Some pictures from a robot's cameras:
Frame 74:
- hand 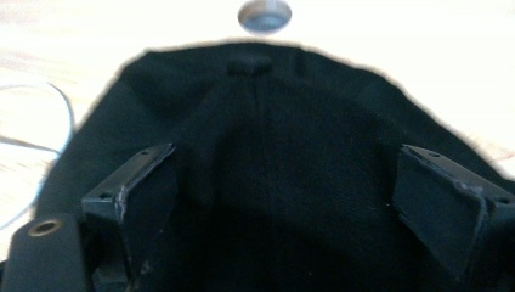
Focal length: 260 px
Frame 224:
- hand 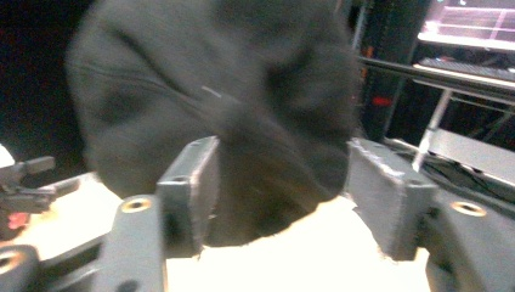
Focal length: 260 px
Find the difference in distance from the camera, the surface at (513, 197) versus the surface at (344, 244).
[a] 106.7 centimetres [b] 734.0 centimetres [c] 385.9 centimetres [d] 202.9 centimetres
[a] 106.7 centimetres
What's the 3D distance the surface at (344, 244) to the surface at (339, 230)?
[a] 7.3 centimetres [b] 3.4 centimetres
[b] 3.4 centimetres
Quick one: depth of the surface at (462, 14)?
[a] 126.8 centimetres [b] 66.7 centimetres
[a] 126.8 centimetres
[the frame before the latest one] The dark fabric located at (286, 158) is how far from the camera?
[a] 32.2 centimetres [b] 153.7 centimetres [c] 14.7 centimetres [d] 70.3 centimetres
[c] 14.7 centimetres
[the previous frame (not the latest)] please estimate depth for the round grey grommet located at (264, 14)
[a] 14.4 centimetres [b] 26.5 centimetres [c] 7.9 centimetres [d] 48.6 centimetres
[b] 26.5 centimetres
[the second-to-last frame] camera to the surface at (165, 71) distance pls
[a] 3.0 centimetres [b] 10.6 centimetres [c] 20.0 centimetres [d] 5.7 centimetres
[c] 20.0 centimetres
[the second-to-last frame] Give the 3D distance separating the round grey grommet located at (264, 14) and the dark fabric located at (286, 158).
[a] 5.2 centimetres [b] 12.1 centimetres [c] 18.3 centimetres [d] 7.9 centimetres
[c] 18.3 centimetres
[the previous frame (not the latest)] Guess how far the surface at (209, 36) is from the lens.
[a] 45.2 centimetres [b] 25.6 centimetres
[b] 25.6 centimetres
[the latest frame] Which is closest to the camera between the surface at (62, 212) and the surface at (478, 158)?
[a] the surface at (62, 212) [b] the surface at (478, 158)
[a] the surface at (62, 212)
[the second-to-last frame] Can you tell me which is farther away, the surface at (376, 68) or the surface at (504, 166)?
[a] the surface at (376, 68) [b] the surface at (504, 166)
[a] the surface at (376, 68)
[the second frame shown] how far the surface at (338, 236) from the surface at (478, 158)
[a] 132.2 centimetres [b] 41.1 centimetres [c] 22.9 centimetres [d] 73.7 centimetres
[a] 132.2 centimetres
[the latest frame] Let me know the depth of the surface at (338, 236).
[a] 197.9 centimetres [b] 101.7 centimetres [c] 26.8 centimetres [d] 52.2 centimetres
[d] 52.2 centimetres
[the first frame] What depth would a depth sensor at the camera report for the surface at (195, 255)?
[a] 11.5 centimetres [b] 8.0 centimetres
[a] 11.5 centimetres
